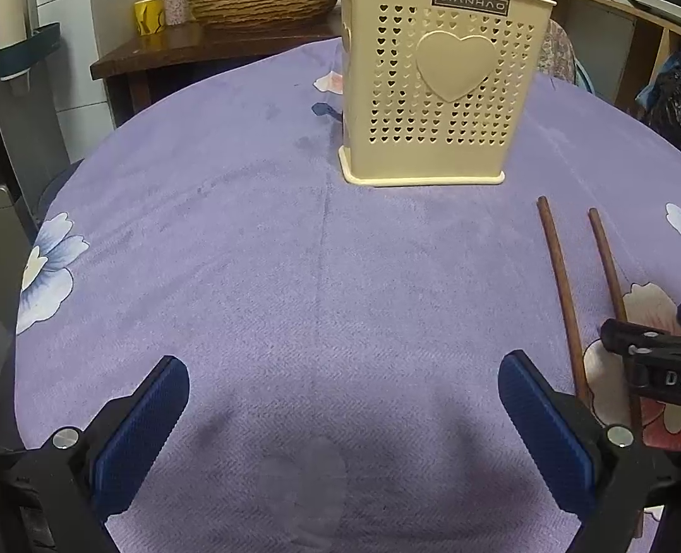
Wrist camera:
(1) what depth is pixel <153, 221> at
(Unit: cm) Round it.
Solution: 24
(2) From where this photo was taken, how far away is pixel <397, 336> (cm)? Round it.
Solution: 19
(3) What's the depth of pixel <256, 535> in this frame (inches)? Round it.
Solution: 5
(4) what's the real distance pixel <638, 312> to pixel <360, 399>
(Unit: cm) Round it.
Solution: 19
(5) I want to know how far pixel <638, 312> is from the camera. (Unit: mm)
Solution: 198
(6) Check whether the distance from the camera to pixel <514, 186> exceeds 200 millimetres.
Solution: yes
